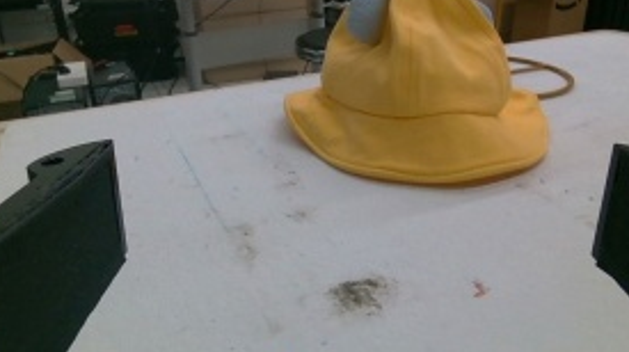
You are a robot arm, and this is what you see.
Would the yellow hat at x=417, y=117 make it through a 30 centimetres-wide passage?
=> yes
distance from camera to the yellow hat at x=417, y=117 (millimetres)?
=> 320 millimetres
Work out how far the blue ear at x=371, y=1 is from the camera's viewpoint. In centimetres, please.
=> 35.0 centimetres
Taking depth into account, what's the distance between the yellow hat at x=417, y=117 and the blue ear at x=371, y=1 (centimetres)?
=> 9.2 centimetres
